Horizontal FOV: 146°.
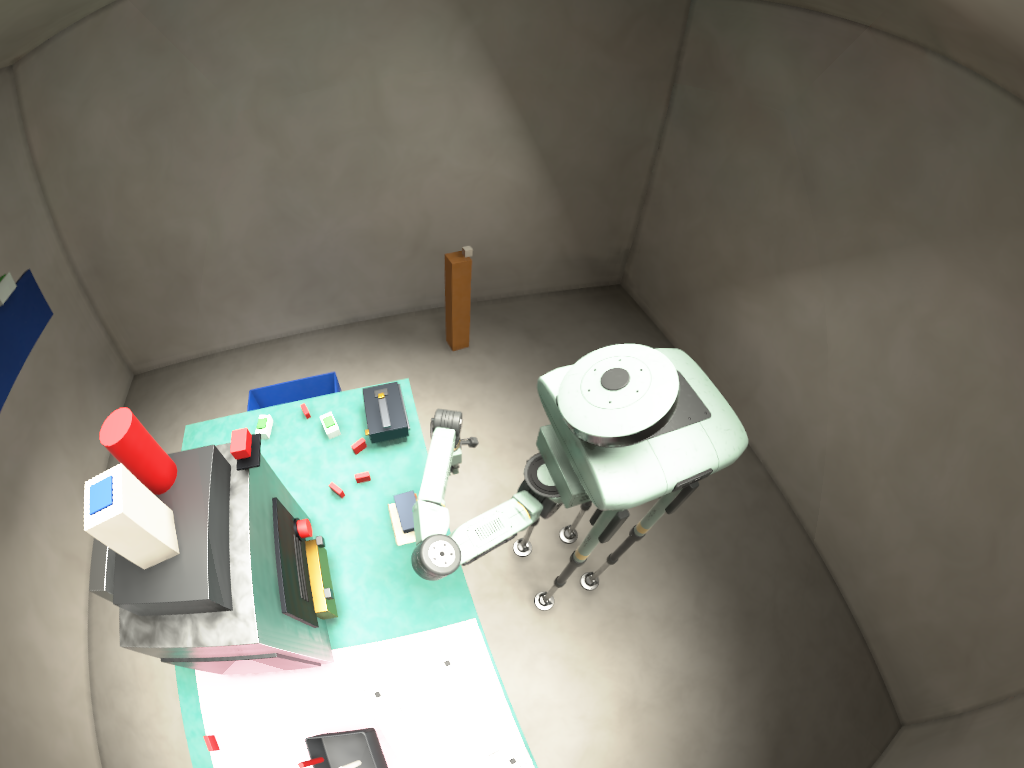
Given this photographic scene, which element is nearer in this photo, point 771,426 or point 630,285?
point 771,426

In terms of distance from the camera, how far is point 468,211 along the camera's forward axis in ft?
8.586

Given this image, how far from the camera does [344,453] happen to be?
1359mm

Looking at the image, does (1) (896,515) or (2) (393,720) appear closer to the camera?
(2) (393,720)

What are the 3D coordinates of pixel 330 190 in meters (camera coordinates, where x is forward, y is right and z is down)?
(2.143, -1.134, -1.209)

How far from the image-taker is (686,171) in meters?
2.463

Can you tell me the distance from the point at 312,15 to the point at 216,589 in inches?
98.86

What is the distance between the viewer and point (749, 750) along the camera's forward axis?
3.783 feet

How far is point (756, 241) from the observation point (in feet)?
6.842

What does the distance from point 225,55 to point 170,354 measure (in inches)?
88.81

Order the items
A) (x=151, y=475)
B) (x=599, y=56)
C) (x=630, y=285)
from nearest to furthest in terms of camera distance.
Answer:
(x=151, y=475)
(x=599, y=56)
(x=630, y=285)

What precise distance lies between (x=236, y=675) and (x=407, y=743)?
1.797ft

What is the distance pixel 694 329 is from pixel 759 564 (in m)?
1.753

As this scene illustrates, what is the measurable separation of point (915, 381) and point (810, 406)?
2.382 ft

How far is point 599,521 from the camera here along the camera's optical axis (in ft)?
3.282

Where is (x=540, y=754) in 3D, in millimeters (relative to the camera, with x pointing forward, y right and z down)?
(1222, 124, 1608)

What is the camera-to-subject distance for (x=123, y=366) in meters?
2.188

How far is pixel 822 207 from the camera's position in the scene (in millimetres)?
1570

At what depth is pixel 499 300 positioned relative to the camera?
327.9 centimetres

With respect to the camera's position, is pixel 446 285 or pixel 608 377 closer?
pixel 608 377

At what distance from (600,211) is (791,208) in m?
1.543

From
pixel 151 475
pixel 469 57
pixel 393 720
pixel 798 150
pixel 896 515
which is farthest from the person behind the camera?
pixel 469 57

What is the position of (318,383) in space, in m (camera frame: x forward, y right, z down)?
(2.282, -1.189, -0.003)
